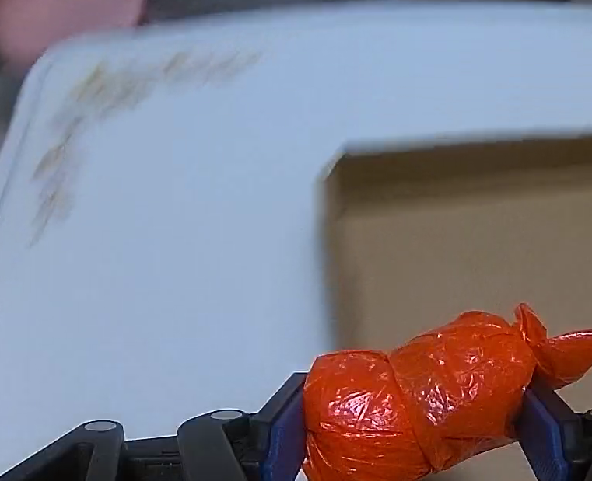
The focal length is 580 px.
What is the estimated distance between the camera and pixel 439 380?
0.118m

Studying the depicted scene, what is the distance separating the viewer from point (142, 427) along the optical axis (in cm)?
28.6

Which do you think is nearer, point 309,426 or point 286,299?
point 309,426

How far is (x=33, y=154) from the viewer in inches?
15.69

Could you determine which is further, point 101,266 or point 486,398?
point 101,266

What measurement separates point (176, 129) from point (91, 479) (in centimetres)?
33.7

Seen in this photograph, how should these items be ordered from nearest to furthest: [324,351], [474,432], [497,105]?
[474,432] < [324,351] < [497,105]

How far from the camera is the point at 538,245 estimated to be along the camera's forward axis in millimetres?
314

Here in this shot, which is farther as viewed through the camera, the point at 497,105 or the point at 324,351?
the point at 497,105

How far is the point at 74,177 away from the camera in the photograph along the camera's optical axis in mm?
382

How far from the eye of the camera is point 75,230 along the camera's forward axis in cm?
35.9

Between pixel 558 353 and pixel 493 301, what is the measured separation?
0.179 metres

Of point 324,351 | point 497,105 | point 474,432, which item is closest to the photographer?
point 474,432

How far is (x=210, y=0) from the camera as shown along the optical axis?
1011 millimetres

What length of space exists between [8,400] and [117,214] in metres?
0.133

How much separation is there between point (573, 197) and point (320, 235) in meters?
0.157

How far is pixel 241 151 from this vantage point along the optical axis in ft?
1.234

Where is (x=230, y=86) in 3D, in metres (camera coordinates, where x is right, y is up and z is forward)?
(-0.050, 0.109, 0.409)

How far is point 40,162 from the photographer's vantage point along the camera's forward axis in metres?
0.394

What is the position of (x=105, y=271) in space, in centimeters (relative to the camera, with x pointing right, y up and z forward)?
(-11.6, -1.8, 34.0)

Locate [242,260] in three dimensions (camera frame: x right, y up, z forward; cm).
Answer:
(-3.1, -1.1, 33.2)

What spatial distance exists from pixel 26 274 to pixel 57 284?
2.7cm
